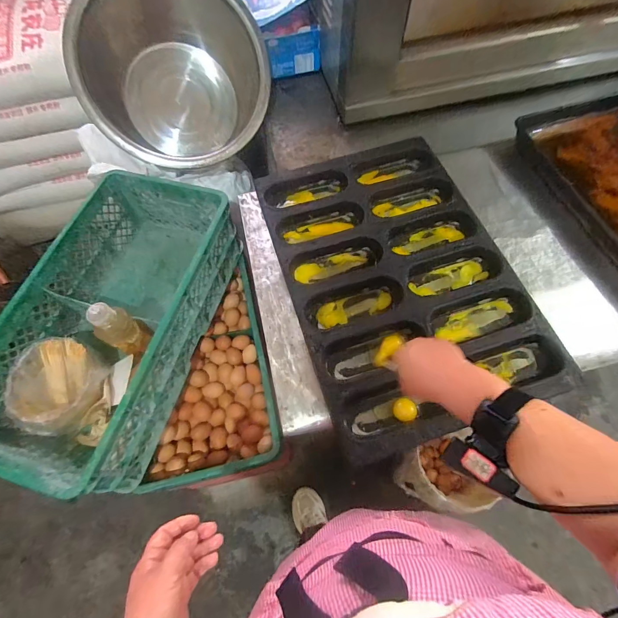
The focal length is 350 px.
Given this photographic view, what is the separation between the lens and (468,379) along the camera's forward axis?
0.377 meters

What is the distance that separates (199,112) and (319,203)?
61.4 cm

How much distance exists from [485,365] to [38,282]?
898 mm

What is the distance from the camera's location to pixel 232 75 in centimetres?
94.4

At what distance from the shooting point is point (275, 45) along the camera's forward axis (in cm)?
90.4

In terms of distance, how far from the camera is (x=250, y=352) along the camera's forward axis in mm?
903

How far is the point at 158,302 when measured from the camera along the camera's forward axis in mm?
882

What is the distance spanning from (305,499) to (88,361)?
2.643 ft

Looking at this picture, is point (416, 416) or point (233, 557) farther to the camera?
point (233, 557)

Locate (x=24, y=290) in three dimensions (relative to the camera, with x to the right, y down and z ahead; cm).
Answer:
(-58.0, -3.8, 70.6)

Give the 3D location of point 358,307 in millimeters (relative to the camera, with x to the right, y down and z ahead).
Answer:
(93, -2, 656)

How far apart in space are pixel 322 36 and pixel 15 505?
1793 millimetres

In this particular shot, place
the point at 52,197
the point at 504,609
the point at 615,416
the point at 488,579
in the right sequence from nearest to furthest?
the point at 504,609 < the point at 488,579 < the point at 615,416 < the point at 52,197

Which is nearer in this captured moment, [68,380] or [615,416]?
[68,380]

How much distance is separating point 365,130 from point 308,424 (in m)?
0.765

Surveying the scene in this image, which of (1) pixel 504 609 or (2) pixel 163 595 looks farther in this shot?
(2) pixel 163 595

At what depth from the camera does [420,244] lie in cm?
71.8

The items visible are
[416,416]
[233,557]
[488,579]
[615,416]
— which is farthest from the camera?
[615,416]

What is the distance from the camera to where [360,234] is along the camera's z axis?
2.220 ft

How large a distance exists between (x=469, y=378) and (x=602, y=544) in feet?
0.536

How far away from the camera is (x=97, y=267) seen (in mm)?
887

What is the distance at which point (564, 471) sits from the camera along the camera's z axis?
0.975 feet

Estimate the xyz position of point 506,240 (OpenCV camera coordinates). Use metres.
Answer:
(0.408, -0.142, 0.720)
